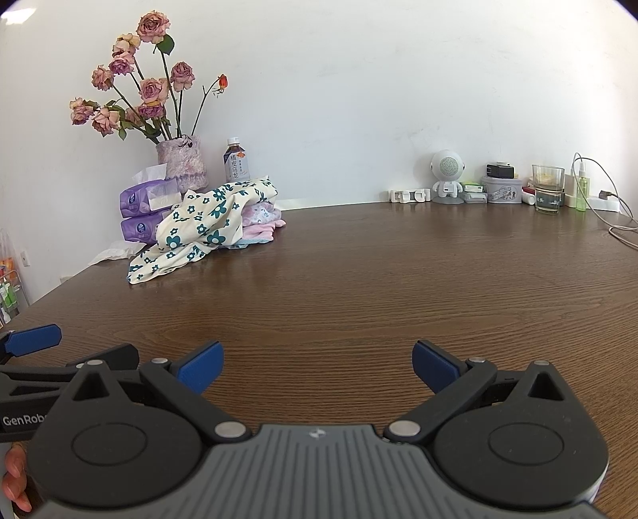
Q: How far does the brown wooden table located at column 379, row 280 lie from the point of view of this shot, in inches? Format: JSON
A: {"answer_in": 12.5}
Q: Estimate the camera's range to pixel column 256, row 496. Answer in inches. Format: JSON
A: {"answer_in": 1.5}
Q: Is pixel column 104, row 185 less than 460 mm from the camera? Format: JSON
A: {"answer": false}
